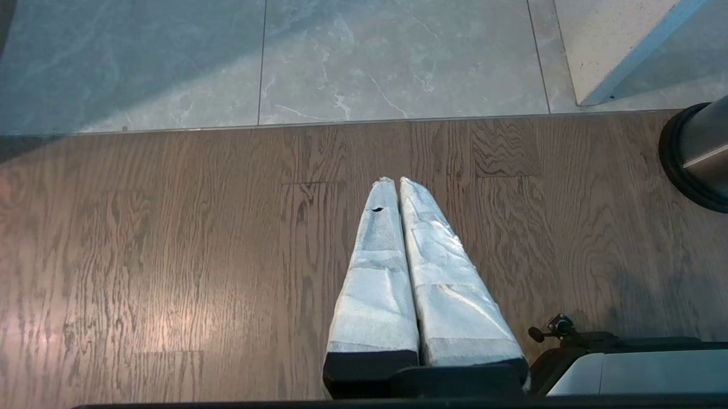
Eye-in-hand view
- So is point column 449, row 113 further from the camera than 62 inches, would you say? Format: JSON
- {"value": false}
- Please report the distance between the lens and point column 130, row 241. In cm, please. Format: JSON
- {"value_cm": 72.5}
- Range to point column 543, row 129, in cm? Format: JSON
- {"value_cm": 77.3}
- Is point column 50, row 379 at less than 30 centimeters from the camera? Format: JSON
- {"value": false}
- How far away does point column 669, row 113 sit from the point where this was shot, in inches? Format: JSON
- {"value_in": 30.5}
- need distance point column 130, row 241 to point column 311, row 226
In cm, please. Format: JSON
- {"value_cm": 35.6}
